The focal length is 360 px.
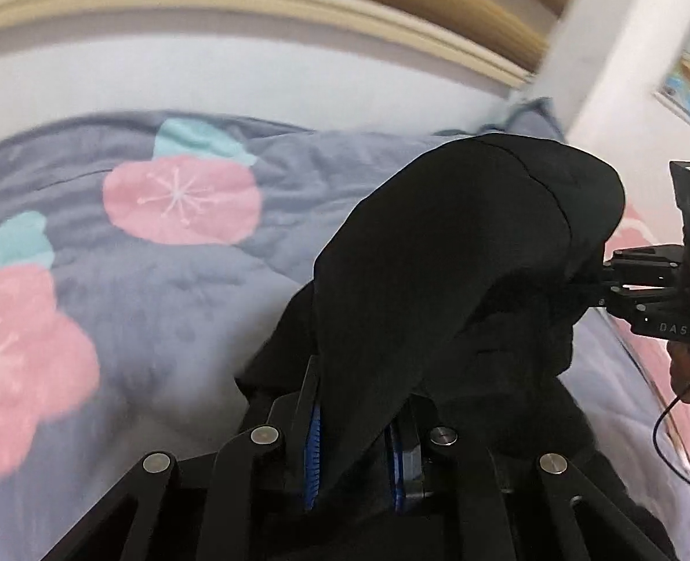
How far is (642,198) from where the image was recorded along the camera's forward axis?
0.642 meters

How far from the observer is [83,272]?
0.916 ft

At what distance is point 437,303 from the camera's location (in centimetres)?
8.2

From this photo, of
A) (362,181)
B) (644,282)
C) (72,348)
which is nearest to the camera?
(644,282)

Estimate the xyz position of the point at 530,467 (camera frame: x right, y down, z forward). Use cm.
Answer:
(3.9, 4.1, 6.2)

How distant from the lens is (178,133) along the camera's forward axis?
44.1 cm

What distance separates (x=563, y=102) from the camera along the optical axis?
64.2 cm

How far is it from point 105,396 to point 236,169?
0.331m

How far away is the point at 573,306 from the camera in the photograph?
19.8cm

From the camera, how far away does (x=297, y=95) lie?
53.5 cm

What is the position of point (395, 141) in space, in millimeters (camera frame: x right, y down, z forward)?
(89, -250, 609)

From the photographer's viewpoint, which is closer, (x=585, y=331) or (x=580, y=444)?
(x=580, y=444)

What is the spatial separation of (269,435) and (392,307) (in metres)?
0.042

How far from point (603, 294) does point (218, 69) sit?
54.6 centimetres

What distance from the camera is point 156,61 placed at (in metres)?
0.387

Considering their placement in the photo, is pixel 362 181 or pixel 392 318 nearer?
pixel 392 318

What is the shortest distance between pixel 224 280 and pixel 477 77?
0.668 m

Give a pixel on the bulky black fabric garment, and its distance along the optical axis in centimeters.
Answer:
(457,270), 8.3 centimeters
